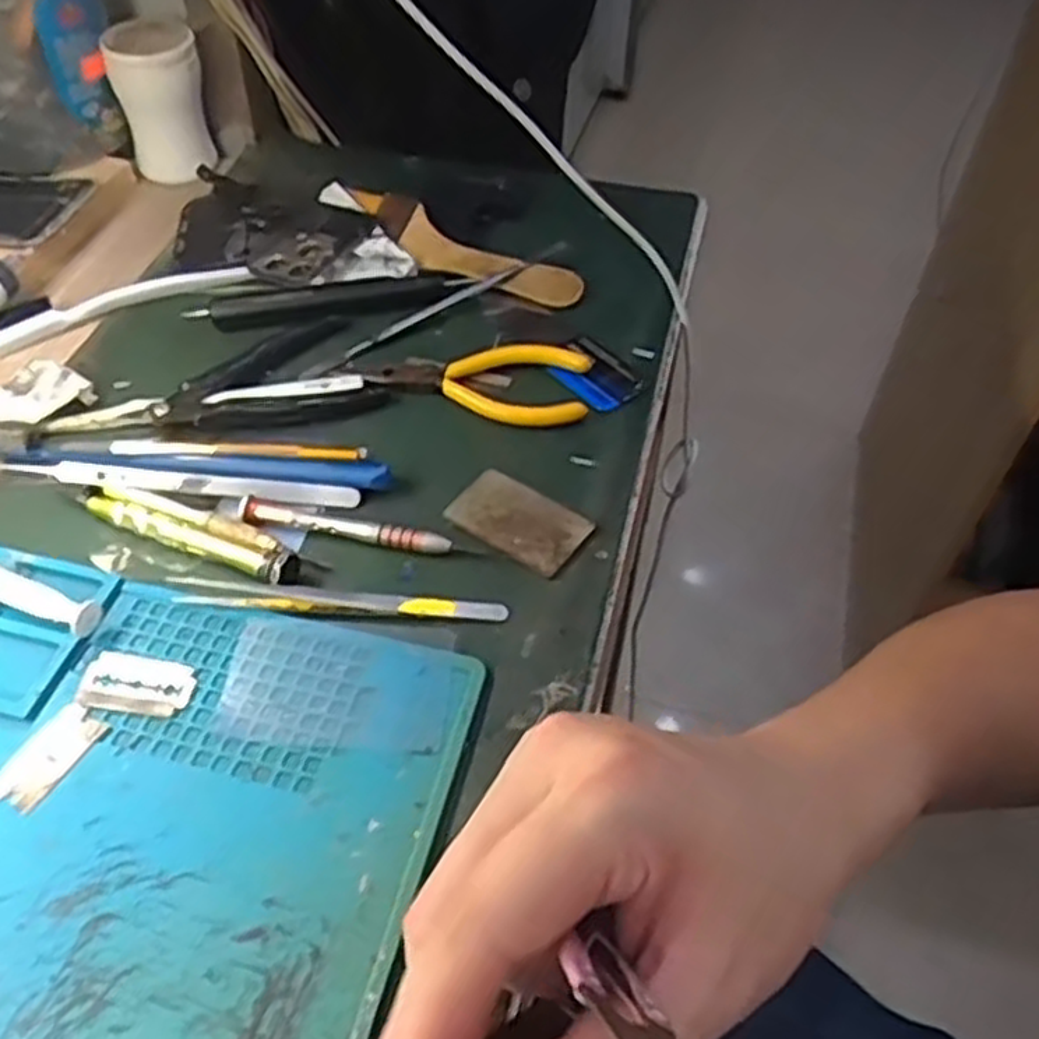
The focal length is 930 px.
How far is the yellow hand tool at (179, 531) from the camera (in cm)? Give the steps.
Edges: (89, 493), (299, 570)
Physical size parallel to the image plane ≈ 9.7 cm
Size in pixels = √((299 - 89)² + (570 - 493)²) = 224 px
Distance = focal length × physical size / size in pixels = 930 × 9.7 / 224 = 40.3 cm
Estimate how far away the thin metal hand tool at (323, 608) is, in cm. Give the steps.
Edges: (178, 597), (507, 612)
Physical size parallel to the image plane ≈ 13.5 cm
Size in pixels = √((507 - 178)² + (612 - 597)²) = 329 px
Distance = focal length × physical size / size in pixels = 930 × 13.5 / 329 = 38.2 cm
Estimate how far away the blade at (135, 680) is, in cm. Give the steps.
Edges: (81, 677), (193, 693)
Physical size parallel to the image plane ≈ 4.4 cm
Size in pixels = √((193 - 81)² + (693 - 677)²) = 113 px
Distance = focal length × physical size / size in pixels = 930 × 4.4 / 113 = 36.2 cm
